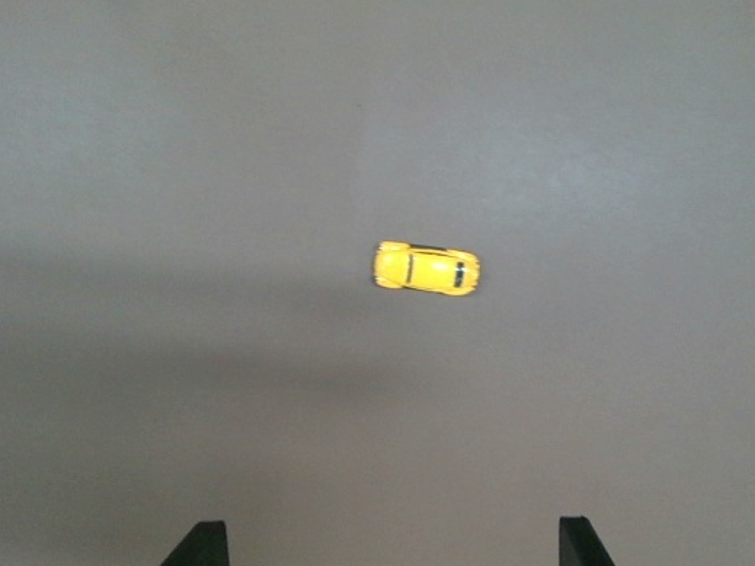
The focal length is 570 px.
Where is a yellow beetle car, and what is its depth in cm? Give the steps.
Pixel: (424, 268)
Opposite edges: (374, 263), (479, 274)
Span in the image = sqrt((479 - 374)^2 + (274 - 263)^2) = 106 px
True span ≈ 10.6 cm
Distance = focal length * true span / span in the image = 570 * 10.6 / 106 = 57.0 cm
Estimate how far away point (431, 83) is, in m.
0.56
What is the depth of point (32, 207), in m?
0.59
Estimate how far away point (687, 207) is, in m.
0.57
